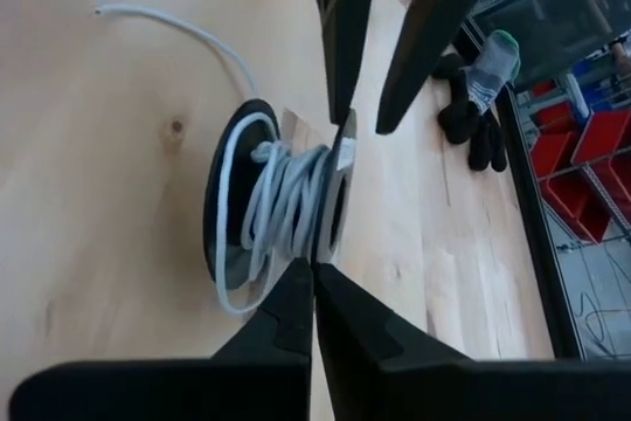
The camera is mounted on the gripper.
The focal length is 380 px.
Operator: need to line up on the small black spool at (245, 168), how much each way
Robot: 2.0 cm left and 2.8 cm up in the gripper's frame.
Operator: how much further forward from the gripper tips to the small black spool at (245, 168)
Robot: 1.7 cm from the fingertips.
